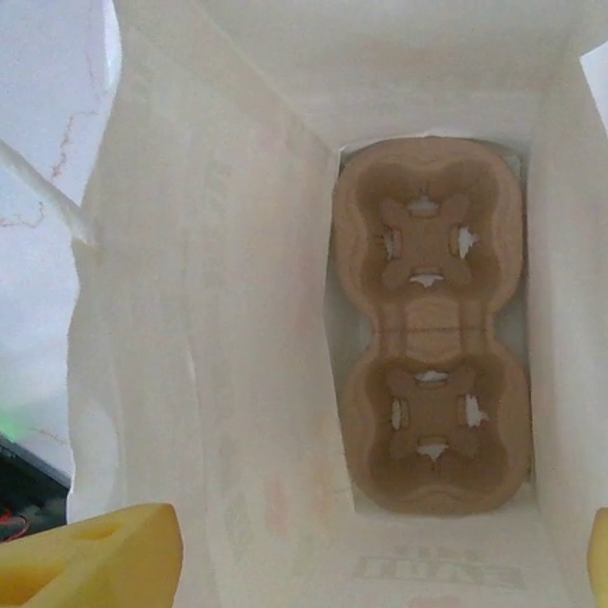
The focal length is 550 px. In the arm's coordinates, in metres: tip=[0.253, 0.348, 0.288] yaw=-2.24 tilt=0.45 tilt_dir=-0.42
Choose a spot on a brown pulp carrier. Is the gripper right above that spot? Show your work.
Brown pulp carrier: pixel (426, 338)
Going straight down, the gripper lands at: (432, 374)
Error right in the image ≈ -0.001 m
Error up in the image ≈ 0.024 m
Image right, in the arm's axes = (cos(yaw), sin(yaw)) = (cos(-2.24), sin(-2.24)) = (-0.620, -0.784)
Image up, in the arm's axes = (-sin(yaw), cos(yaw)) = (0.784, -0.620)
Move = error right × image right + error up × image up = -0.001 × (-0.620, -0.784) + 0.024 × (0.784, -0.620) = (0.019, -0.014) m
New position = tip + move = (0.253, 0.348) + (0.019, -0.014) = (0.272, 0.334) m
Length of the move = √(0.019² + (-0.014)²) = 0.024 m
Lined up (within 0.02 m)? 0.024 ≥ 0.02, so no
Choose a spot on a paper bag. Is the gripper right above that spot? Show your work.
Paper bag: pixel (215, 352)
Going straight down, the gripper lands at: (432, 374)
Error right in the image ≈ -0.065 m
Error up in the image ≈ 0.025 m
Image right, in the arm's axes = (cos(yaw), sin(yaw)) = (cos(-2.24), sin(-2.24)) = (-0.620, -0.784)
Image up, in the arm's axes = (-sin(yaw), cos(yaw)) = (0.784, -0.620)
Move = error right × image right + error up × image up = -0.065 × (-0.620, -0.784) + 0.025 × (0.784, -0.620) = (0.060, 0.035) m
New position = tip + move = (0.253, 0.348) + (0.060, 0.035) = (0.313, 0.383) m
Length of the move = √(0.060² + 0.035²) = 0.069 m
Lined up (within 0.02 m)? 0.069 ≥ 0.02, so no
